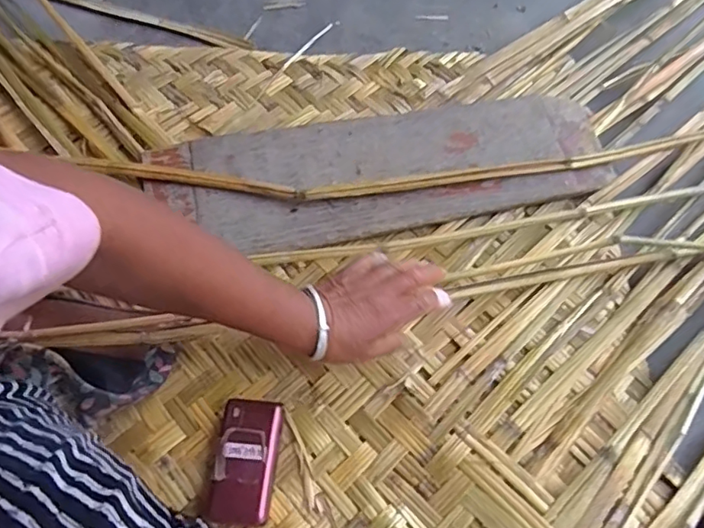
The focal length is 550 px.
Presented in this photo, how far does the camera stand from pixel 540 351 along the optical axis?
0.591 metres

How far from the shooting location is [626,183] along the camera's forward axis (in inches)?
27.13

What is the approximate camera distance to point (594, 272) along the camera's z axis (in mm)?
637

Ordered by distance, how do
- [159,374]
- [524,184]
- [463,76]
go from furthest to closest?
[463,76], [524,184], [159,374]

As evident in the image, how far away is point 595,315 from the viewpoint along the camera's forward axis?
0.617 metres

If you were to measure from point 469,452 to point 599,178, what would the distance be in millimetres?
377

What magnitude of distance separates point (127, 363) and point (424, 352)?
310mm

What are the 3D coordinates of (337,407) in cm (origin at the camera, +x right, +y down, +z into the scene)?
(-1.4, 14.6, 56.6)

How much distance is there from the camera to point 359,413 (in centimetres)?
56.2

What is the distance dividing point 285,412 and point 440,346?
179 millimetres

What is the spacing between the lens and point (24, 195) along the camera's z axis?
0.215 m

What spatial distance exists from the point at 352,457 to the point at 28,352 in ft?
1.093

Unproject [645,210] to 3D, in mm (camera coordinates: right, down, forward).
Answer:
(372, -68, 701)

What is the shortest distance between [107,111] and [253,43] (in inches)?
9.60

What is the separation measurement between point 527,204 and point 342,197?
0.227m

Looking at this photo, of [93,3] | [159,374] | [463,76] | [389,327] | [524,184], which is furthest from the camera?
[93,3]

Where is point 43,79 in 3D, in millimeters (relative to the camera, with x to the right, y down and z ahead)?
(-435, -259, 778)

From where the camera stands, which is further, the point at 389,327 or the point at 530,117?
the point at 530,117

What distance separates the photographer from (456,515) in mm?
510

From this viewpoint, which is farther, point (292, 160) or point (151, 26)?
point (151, 26)

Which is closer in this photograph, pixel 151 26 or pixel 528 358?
pixel 528 358

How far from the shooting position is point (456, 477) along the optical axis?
527 millimetres

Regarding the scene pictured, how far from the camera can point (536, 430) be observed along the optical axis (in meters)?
0.551
